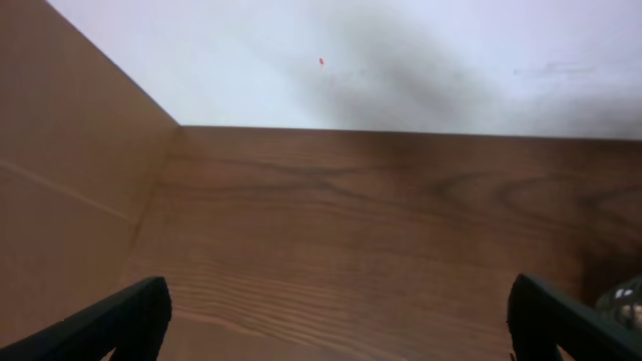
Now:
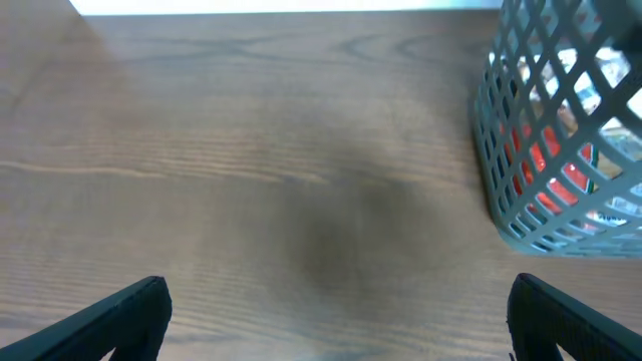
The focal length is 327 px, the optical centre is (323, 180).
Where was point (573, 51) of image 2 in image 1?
out of view
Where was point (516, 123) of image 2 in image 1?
out of view
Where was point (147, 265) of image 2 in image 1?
out of view
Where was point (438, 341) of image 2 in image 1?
out of view
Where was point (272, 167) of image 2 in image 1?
[364, 343]
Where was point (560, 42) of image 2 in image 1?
out of view
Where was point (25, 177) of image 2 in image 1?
hidden
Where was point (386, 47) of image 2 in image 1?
[485, 193]
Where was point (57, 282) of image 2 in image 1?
out of view
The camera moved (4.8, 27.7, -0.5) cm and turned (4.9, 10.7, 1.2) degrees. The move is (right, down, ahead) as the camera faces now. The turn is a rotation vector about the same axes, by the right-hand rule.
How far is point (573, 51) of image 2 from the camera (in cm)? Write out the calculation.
Match in image 1: out of view, so can't triangulate
Estimated depth ≈ 20.2 cm
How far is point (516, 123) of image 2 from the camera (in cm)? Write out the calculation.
Match in image 1: out of view, so can't triangulate
Estimated depth ≈ 28.1 cm
